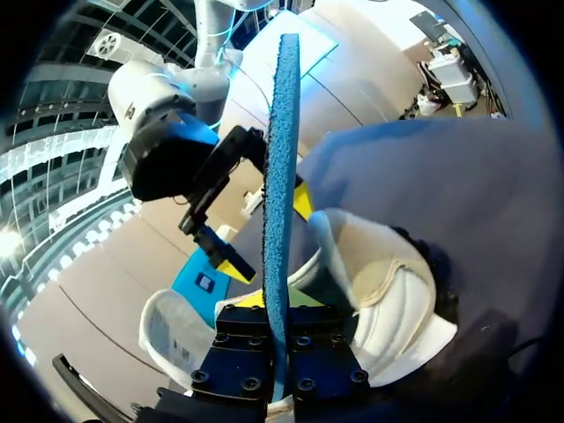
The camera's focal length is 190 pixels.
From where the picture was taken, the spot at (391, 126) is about 0.343 meters away.
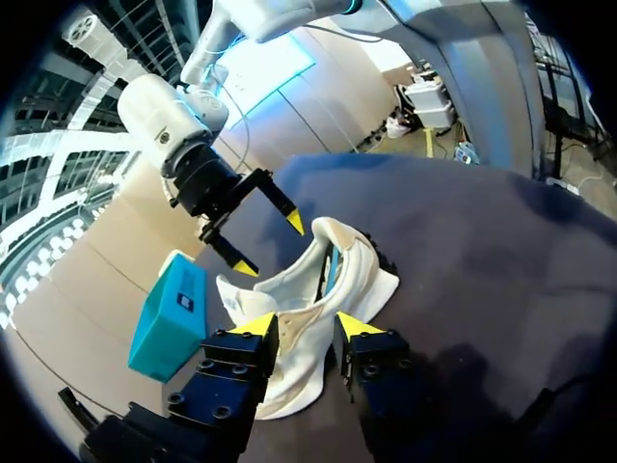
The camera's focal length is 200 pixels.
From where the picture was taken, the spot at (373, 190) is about 0.395 meters away.
